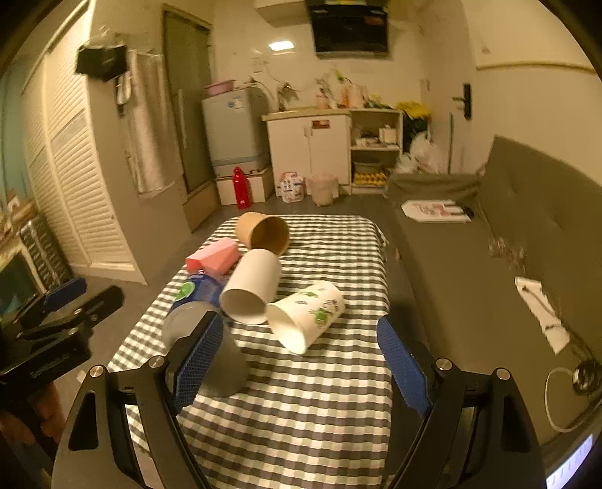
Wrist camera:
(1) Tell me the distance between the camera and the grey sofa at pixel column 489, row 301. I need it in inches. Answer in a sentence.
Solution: In camera coordinates, the grey sofa has a depth of 20.1 in.
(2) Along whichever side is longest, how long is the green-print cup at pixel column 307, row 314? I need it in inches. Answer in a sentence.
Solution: The span of the green-print cup at pixel column 307, row 314 along its longest direction is 4.0 in.
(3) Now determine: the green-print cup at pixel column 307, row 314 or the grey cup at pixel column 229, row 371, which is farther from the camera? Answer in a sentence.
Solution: Between the grey cup at pixel column 229, row 371 and the green-print cup at pixel column 307, row 314, the one that lies farther from the camera is the green-print cup.
